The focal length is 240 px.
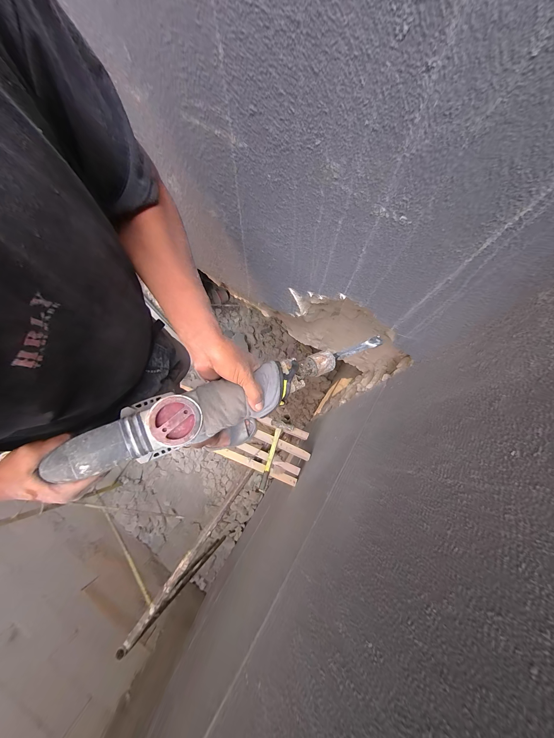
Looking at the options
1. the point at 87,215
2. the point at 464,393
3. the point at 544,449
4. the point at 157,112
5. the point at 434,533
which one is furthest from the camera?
the point at 157,112

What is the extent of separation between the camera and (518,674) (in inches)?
5.48

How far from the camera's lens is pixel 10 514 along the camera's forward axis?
5.087ft

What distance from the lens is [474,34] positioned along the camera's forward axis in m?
0.18

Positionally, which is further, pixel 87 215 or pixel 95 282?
pixel 95 282

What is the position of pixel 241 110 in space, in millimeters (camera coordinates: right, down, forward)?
(-47, -343, 315)

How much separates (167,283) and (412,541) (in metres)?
0.44

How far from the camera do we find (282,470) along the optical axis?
1212mm

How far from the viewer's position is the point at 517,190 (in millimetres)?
234

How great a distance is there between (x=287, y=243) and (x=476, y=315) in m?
0.35

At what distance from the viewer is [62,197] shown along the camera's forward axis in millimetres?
195

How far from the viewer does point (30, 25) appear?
0.14 metres

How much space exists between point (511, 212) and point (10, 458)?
0.63 meters

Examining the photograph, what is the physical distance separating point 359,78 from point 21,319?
0.38 m

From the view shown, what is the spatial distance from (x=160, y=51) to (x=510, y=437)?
0.62m

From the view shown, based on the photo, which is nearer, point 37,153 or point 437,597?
point 37,153

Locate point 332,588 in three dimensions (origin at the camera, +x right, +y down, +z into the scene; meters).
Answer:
(0.087, 0.345, 0.374)

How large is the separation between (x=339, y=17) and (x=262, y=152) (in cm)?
15.7

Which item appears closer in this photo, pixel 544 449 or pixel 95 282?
pixel 544 449

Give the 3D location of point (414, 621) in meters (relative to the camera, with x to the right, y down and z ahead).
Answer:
(0.125, 0.230, 0.217)

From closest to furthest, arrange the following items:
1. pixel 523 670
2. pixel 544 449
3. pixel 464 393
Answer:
pixel 523 670 → pixel 544 449 → pixel 464 393

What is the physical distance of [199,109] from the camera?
347 mm

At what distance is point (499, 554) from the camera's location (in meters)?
0.18
